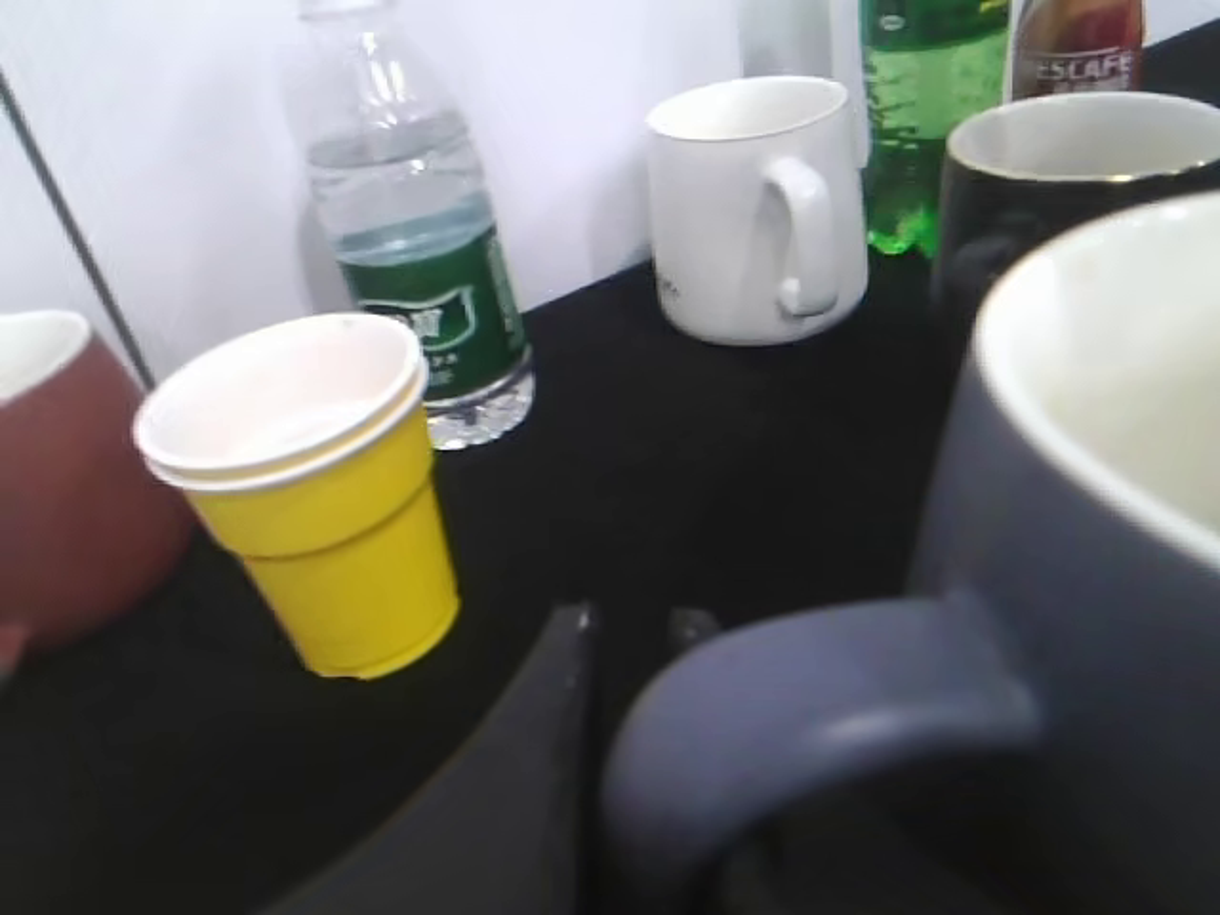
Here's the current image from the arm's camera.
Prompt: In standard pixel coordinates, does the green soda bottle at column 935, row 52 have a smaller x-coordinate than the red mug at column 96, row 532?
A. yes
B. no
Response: B

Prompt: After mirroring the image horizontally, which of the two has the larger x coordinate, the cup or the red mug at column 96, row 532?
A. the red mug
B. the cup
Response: A

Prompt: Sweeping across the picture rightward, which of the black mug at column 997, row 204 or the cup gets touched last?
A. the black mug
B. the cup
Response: A

